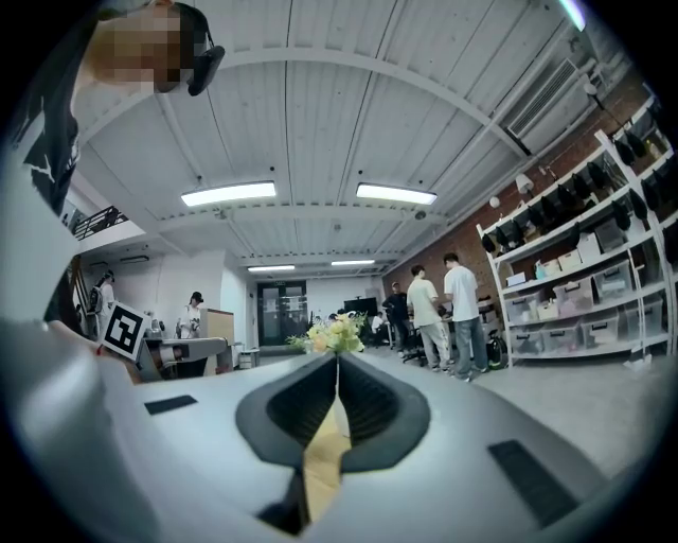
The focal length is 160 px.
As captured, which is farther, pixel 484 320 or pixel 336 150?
pixel 484 320

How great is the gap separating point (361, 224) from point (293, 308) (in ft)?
10.936

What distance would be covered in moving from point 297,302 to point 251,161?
4.135 m

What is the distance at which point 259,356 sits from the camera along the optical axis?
3.956 m

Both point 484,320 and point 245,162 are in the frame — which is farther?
point 484,320

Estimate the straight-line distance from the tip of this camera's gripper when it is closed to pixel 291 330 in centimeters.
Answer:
513.8

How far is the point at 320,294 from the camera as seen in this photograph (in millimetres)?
5090

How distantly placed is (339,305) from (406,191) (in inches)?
155.81

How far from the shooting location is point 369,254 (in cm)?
483.2

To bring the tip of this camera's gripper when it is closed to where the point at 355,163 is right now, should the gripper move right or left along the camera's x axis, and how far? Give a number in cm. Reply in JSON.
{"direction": "right", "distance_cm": 18.0}

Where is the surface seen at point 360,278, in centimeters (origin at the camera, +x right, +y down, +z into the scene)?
(64.3, 20.9, 557.9)

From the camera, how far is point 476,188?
2.307 meters

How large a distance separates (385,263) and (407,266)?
2.653 feet

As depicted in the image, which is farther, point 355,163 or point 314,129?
point 355,163

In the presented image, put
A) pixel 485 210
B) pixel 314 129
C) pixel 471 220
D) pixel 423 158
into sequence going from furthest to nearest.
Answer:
pixel 471 220 > pixel 485 210 > pixel 423 158 > pixel 314 129

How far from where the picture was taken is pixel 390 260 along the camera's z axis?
5.255m

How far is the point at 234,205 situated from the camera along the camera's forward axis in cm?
221.6

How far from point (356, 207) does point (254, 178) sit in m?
1.717

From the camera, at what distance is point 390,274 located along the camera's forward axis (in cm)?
549.7

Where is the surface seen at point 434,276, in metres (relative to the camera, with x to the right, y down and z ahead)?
(2.321, 0.094, 3.667)

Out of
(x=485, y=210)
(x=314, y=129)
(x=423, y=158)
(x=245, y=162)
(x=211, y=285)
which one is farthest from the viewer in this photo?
(x=211, y=285)

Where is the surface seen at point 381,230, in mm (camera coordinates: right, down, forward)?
(942, -1002, 3670)

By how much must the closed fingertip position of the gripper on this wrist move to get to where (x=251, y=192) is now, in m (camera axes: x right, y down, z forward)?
(-1.057, -0.990, 1.489)

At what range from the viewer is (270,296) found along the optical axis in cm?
488.1

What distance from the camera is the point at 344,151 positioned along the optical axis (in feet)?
5.528

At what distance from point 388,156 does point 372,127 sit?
1.573ft

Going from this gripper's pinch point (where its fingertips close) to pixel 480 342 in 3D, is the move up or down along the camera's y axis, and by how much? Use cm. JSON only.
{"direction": "down", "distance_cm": 83.5}
